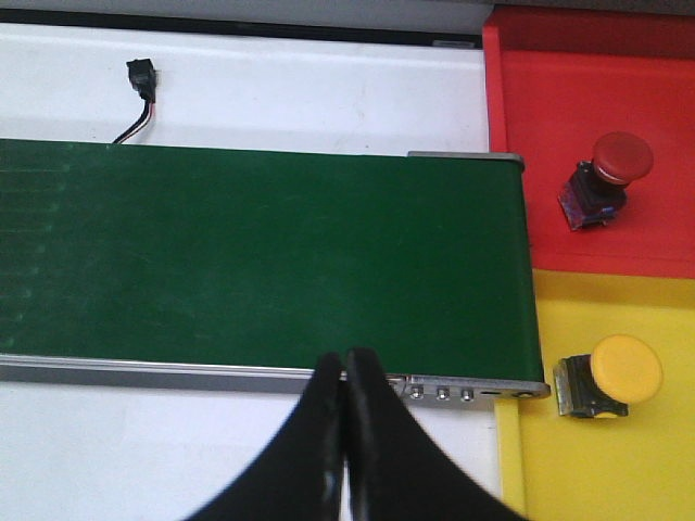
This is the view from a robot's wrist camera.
[request] If the yellow button near (626, 368) were pushed to the right in the image, would it end up nearer the photo's centre?
[reply] No
[request] If the image were rotated 180 degrees, which side would the yellow button near (626, 368) be on, right or left?
[reply] Left
[request] To grab the red button near (623, 157), should the operator jog the gripper to the right or left, as seen in the camera image?
[reply] Right
